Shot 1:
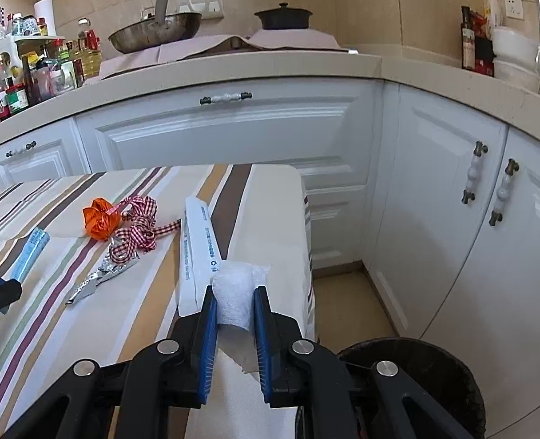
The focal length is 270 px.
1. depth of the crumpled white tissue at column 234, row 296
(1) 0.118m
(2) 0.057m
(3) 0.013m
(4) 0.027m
1
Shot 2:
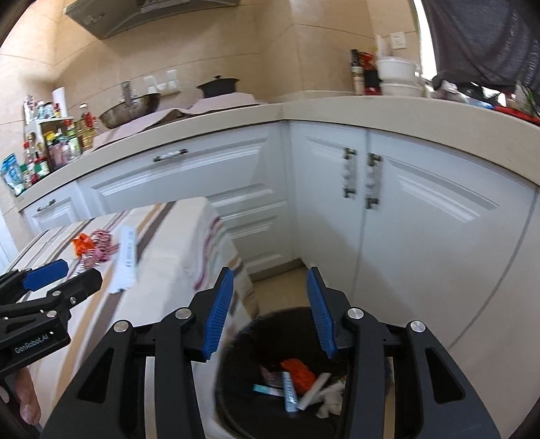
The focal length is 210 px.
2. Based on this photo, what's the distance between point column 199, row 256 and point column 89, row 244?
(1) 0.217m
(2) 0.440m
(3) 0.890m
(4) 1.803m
1
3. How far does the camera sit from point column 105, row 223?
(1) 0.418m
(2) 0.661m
1
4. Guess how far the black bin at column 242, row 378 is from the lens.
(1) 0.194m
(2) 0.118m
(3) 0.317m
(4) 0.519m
3
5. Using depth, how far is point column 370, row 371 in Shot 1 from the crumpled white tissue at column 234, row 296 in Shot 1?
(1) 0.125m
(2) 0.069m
2
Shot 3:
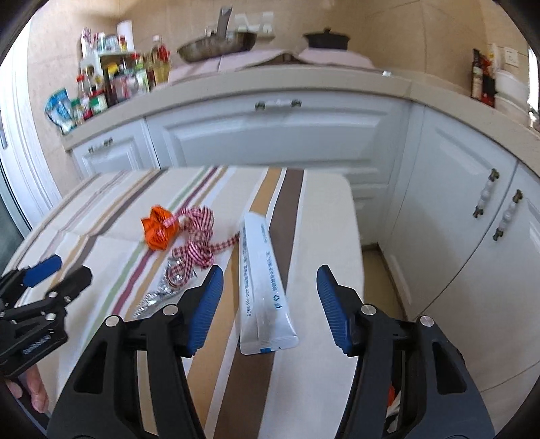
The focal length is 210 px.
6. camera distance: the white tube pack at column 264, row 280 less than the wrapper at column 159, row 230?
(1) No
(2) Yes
2
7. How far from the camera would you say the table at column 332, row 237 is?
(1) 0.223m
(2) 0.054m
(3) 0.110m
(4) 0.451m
1
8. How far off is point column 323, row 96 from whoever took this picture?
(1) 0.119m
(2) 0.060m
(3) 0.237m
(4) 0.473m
4
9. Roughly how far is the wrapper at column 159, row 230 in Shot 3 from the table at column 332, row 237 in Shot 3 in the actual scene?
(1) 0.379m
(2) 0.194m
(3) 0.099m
2
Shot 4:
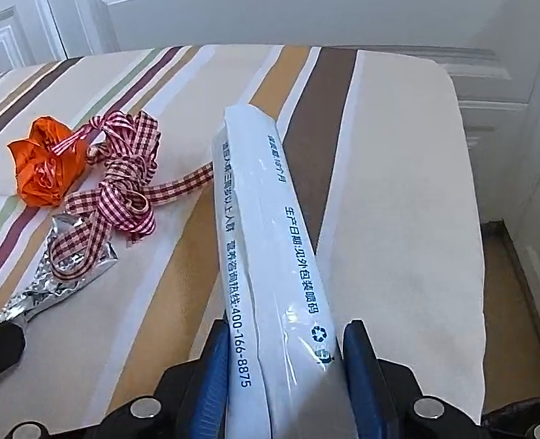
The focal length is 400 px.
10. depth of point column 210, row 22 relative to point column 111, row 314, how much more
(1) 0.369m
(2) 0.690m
1
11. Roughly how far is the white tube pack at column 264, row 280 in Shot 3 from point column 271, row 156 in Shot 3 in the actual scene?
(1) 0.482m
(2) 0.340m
1
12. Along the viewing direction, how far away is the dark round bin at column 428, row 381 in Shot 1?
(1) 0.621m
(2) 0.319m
2
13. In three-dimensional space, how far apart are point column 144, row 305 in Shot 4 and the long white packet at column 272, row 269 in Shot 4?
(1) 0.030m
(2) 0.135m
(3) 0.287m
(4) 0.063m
4
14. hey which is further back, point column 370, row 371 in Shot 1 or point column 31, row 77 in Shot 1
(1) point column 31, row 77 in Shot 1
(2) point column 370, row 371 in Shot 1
1
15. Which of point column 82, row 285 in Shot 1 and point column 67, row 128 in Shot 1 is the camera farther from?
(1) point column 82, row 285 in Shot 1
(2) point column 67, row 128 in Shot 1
2
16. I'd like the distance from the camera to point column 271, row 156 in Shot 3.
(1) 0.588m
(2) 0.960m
1
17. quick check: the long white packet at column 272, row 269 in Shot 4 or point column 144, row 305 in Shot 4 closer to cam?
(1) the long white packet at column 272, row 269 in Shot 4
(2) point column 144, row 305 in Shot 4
1
